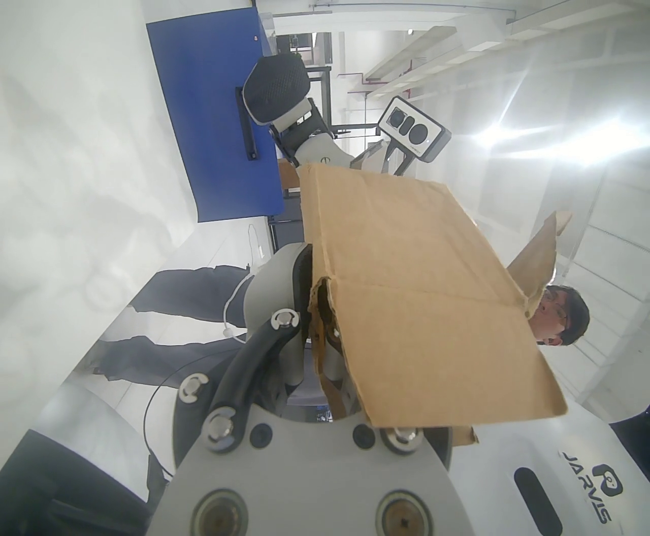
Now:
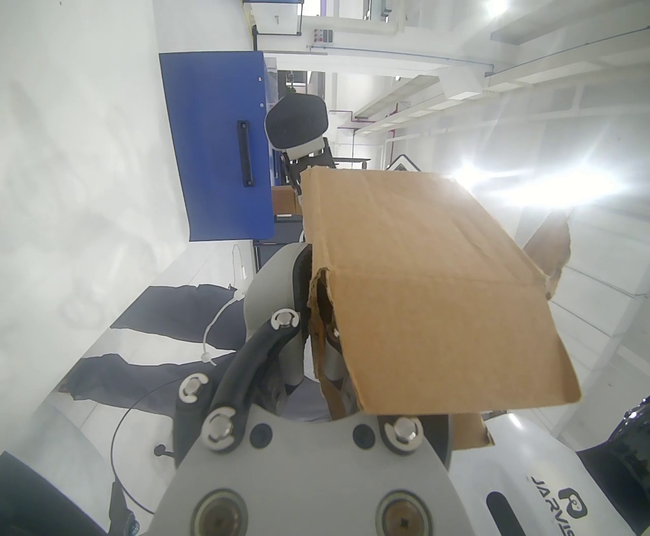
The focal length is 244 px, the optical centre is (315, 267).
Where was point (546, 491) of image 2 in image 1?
[579, 468]
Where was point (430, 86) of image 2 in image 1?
[446, 37]
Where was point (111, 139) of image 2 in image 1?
[101, 118]
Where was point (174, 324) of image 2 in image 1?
[195, 305]
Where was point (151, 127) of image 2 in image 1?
[144, 103]
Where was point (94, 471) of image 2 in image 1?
[130, 445]
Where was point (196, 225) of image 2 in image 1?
[203, 204]
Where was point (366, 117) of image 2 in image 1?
[378, 78]
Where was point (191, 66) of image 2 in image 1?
[182, 32]
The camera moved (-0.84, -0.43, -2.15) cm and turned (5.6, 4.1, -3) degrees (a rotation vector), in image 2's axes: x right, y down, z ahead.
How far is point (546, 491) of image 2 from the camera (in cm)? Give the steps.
In image 1: (579, 468)
Lens distortion: too large to triangulate
Depth ~ 24.1 cm
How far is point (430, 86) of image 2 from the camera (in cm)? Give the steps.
In image 1: (446, 37)
Lens distortion: too large to triangulate
Depth ~ 543.0 cm
